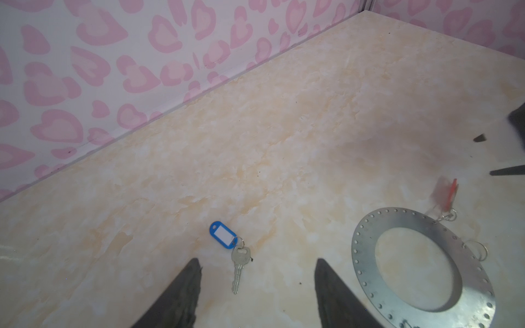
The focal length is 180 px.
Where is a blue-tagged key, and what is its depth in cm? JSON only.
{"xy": [221, 233], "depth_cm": 27.0}
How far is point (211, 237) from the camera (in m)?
0.271
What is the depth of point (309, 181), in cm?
30.0
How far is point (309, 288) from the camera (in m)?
0.225
